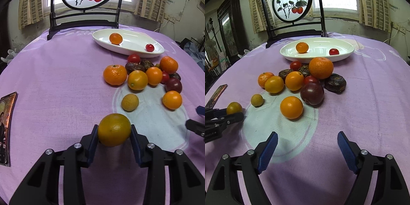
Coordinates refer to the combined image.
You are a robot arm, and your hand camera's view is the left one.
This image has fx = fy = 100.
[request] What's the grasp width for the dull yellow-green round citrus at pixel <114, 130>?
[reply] It's about 3.6 centimeters across.
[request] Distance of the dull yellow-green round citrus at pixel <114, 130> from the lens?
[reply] Looks like 9.6 centimeters.
